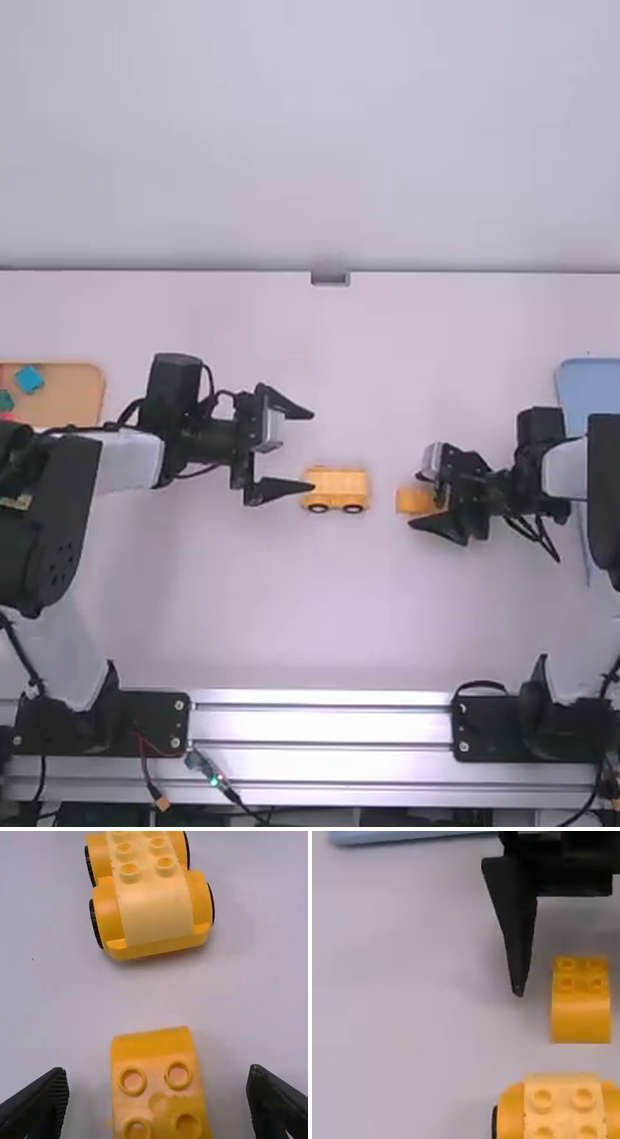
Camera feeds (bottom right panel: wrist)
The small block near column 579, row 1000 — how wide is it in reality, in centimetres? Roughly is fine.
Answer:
Approx. 3 cm.
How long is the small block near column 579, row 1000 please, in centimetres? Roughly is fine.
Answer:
Approx. 5 cm.
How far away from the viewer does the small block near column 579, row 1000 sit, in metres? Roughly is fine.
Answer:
Approx. 0.24 m.
